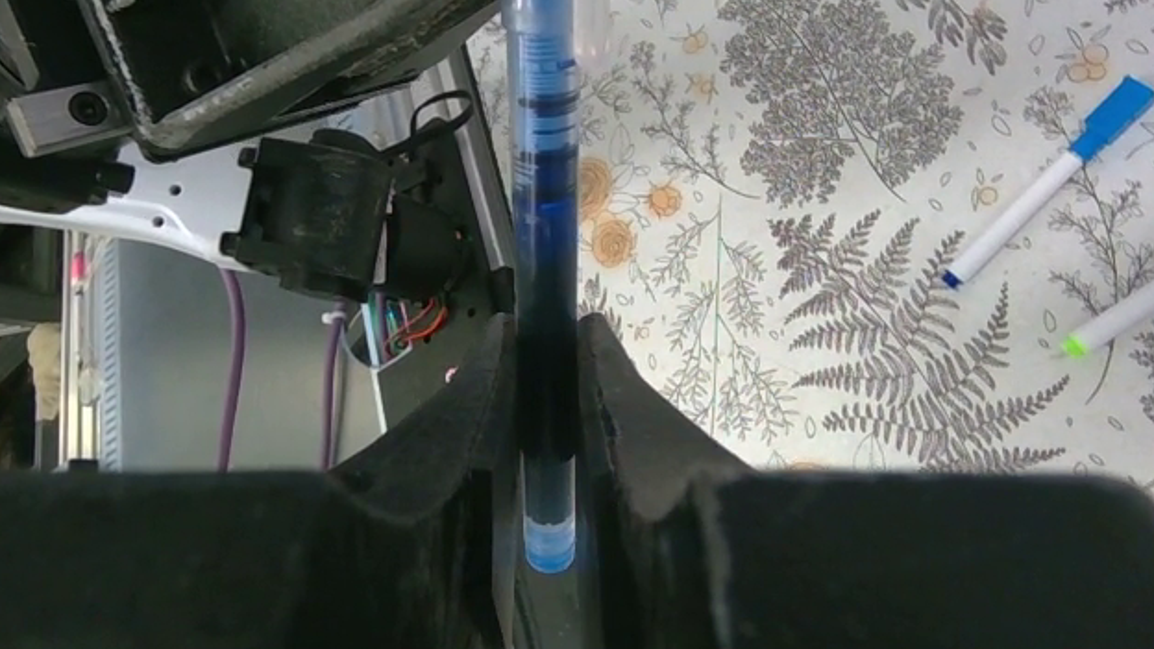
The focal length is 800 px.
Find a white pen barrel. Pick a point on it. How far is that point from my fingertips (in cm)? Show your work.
Where the fingertips would meet: pixel (548, 325), depth: about 14.9 cm
White pen barrel: pixel (1032, 200), depth: about 33.1 cm
Forward = object depth - fingertip depth = 33.1 - 14.9 = 18.2 cm
Right of the fingertips: about 20.1 cm
Down from the fingertips: about -2.9 cm
Straight-line distance = sqrt(forward^2 + right^2 + down^2) = sqrt(18.2^2 + 20.1^2 + (-2.9)^2) = 27.3 cm
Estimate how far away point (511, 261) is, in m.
0.503
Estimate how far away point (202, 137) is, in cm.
13.5
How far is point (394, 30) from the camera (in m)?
0.111
